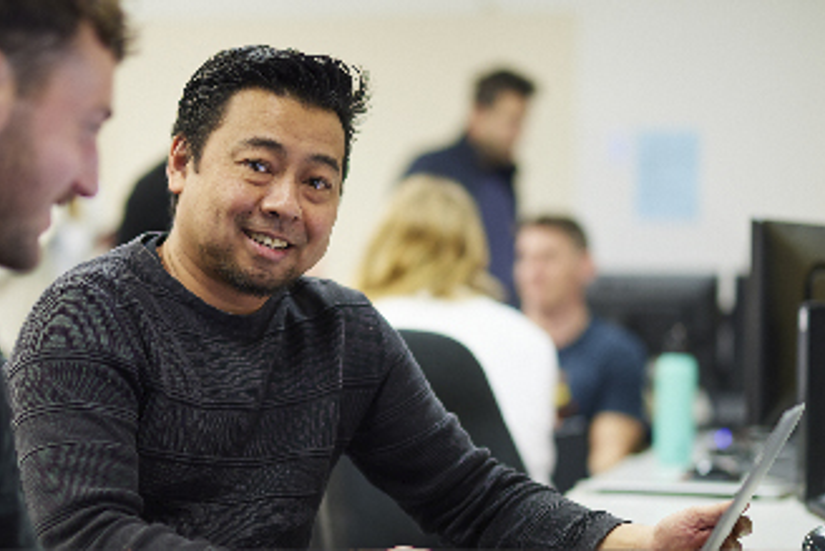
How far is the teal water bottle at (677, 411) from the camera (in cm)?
212.5
